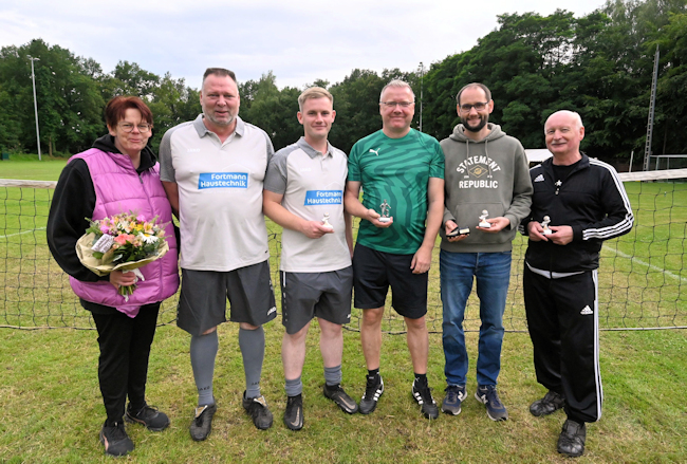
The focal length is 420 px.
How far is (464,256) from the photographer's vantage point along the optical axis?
3.14 m

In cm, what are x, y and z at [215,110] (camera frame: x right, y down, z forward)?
(-86, -81, 285)

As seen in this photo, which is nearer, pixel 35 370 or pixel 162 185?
pixel 162 185

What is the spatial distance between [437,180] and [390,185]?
341 millimetres

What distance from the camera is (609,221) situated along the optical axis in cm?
283

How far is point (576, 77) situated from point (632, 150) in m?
7.77

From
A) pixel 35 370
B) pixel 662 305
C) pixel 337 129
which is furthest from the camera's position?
pixel 337 129

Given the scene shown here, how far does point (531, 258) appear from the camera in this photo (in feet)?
10.3

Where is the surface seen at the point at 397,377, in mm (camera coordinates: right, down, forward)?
(484, 1298, 3777)

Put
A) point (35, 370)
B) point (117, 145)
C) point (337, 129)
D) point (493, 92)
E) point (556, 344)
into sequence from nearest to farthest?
1. point (117, 145)
2. point (556, 344)
3. point (35, 370)
4. point (493, 92)
5. point (337, 129)

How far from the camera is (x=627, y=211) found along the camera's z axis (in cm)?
283

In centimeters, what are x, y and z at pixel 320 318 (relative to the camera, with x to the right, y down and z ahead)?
(-17, 67, 326)

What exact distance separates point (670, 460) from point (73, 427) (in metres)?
4.05

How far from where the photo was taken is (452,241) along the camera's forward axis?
10.2 feet

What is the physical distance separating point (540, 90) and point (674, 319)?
34452 millimetres

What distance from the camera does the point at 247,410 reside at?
10.7 feet

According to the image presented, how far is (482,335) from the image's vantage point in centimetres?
325

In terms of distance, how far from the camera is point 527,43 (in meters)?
37.6

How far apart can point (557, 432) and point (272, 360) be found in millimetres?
2477

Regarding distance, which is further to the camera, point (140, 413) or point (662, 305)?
point (662, 305)

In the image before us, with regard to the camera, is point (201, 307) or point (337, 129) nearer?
point (201, 307)

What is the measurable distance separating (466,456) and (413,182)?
187cm

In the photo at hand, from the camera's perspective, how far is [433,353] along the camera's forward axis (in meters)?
4.28
